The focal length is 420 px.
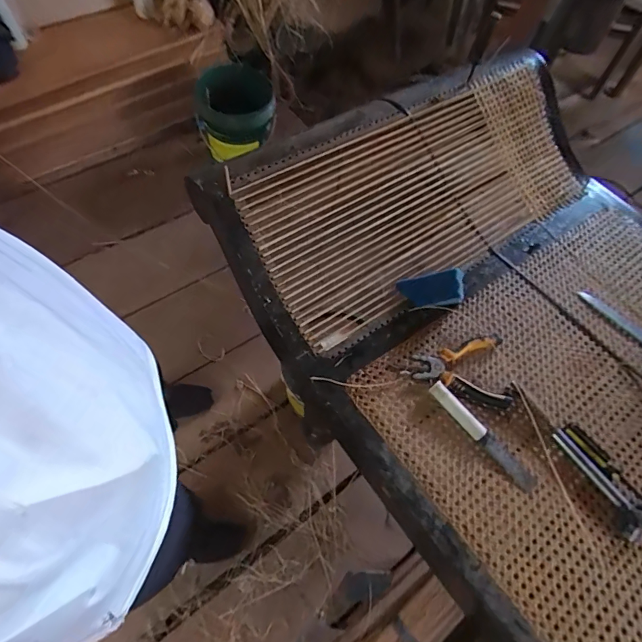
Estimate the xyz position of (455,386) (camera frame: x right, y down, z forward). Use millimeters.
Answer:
(202, 98, 629)

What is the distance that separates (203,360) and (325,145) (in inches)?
36.42

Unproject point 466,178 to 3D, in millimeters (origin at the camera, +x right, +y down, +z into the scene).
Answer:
(272, -266, 779)

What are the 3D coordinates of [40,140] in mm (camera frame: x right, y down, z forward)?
(-1186, -764, 1738)

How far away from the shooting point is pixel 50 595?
33.4cm

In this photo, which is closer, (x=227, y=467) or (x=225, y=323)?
(x=227, y=467)

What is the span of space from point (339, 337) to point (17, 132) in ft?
6.109

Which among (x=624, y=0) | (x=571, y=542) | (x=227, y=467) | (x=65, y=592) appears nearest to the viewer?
(x=65, y=592)

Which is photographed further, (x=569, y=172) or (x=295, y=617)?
(x=295, y=617)

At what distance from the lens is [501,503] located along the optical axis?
1.840 ft

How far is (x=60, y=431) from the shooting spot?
279 mm

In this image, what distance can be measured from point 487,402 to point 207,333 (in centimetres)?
102.9

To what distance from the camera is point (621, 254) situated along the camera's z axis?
0.791 meters

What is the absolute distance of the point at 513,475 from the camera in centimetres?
58.0

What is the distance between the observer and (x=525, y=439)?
0.603 metres

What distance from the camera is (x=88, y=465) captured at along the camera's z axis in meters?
0.297

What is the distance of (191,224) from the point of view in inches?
62.13

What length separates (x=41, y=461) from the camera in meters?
0.268

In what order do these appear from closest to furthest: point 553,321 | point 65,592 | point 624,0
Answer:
1. point 65,592
2. point 553,321
3. point 624,0

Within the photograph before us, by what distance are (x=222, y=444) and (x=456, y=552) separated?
0.887 meters

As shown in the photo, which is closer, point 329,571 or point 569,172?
point 569,172

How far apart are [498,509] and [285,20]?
6.725ft

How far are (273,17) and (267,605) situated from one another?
222.8cm
